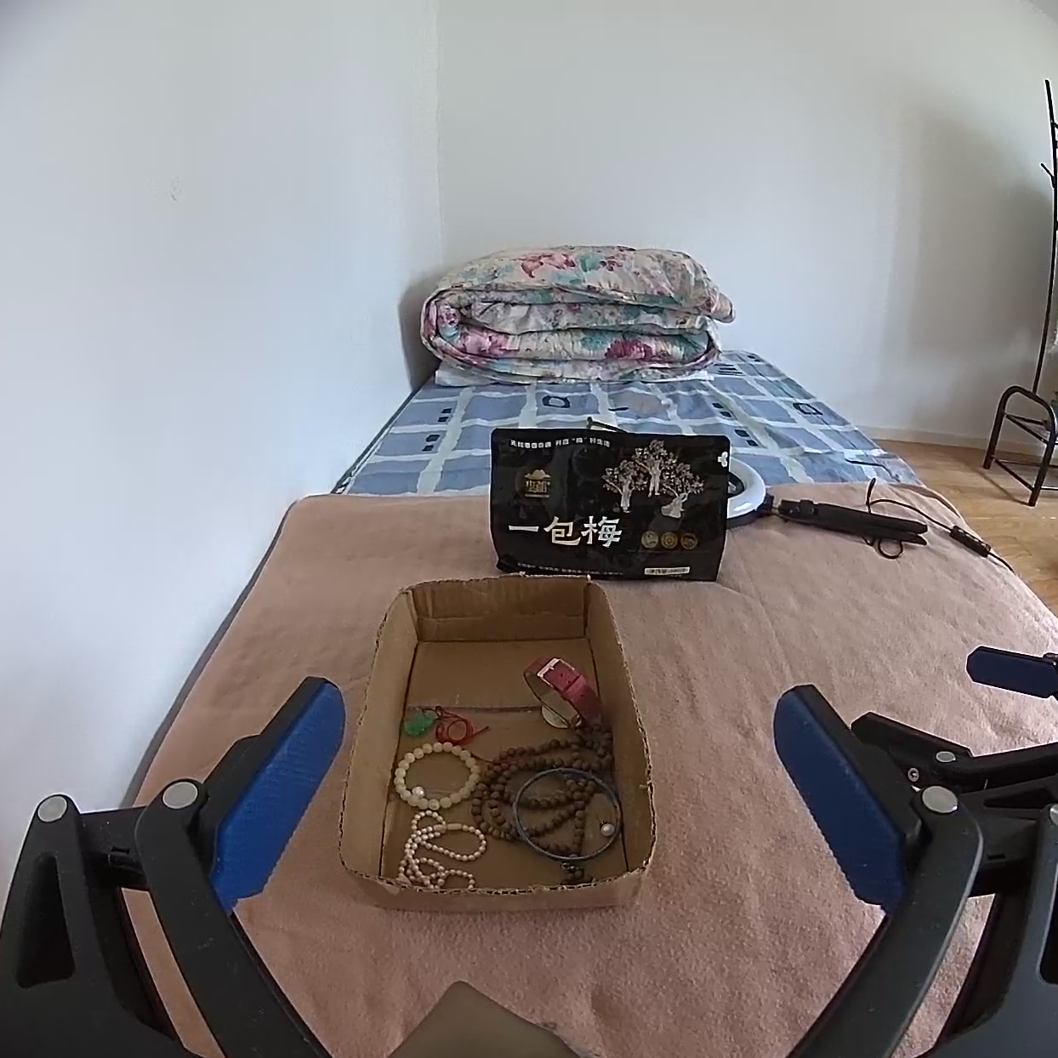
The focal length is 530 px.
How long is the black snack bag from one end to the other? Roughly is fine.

24 centimeters.

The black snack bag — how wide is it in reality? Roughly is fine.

Looks like 15 centimeters.

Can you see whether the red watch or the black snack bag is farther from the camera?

The black snack bag.

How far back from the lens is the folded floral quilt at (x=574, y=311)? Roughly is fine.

I'd estimate 115 centimeters.

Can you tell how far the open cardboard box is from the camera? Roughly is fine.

34 centimeters or so.

